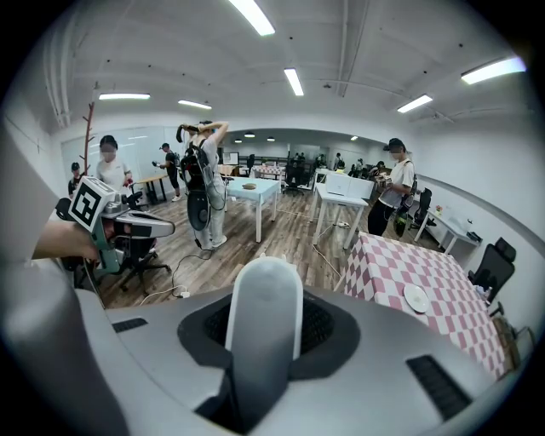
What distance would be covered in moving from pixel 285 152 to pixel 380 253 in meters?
5.384

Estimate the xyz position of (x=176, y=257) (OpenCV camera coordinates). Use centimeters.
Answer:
(-125.9, 47.1, 146.1)

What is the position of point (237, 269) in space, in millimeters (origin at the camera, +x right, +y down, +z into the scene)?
(-392, 543, 1405)

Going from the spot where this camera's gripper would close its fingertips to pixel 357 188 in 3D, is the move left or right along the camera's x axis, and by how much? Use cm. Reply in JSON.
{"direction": "right", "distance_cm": 112.1}

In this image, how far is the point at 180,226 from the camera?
2.131 metres

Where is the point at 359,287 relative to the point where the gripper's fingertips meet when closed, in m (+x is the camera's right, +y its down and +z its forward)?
(0.471, 0.290, 0.452)

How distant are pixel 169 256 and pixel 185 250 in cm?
24.1

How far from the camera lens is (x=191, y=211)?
4.351 ft

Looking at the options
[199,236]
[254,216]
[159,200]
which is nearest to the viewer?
[199,236]

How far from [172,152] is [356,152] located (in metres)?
6.077

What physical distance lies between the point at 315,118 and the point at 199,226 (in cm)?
439.6

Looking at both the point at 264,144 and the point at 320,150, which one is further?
the point at 264,144

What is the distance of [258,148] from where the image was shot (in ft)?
17.432

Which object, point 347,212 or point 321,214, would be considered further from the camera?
point 347,212

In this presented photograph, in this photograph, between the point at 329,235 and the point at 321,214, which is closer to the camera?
the point at 321,214

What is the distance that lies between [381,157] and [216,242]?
5.837 metres

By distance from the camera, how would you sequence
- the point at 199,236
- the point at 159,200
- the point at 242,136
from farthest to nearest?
the point at 242,136 → the point at 159,200 → the point at 199,236

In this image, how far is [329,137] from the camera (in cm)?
411.0

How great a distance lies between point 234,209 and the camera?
9.127ft

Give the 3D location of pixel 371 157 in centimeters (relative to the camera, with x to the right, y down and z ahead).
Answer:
(374.5, -243.5, 380.6)

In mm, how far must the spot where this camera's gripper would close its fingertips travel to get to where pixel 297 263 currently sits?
1521

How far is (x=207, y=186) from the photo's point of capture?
122.1cm

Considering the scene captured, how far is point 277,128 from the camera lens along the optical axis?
3801 mm

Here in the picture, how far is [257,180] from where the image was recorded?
2059 mm

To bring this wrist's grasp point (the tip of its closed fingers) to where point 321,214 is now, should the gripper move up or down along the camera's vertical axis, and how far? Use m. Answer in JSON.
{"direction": "up", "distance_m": 0.157}

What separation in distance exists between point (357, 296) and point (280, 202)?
2.895m

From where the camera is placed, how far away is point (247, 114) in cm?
380.7
